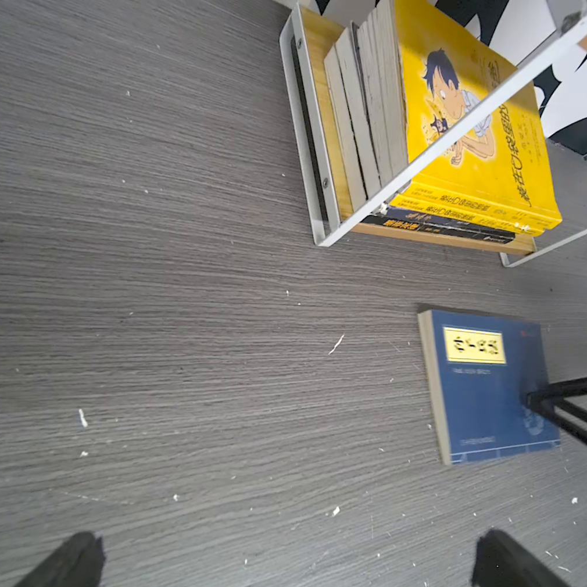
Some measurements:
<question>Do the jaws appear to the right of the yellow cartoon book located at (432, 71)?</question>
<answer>Nope</answer>
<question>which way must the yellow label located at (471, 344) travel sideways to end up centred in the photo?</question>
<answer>Left</answer>
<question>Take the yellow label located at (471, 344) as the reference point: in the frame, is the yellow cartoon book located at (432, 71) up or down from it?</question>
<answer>Up</answer>
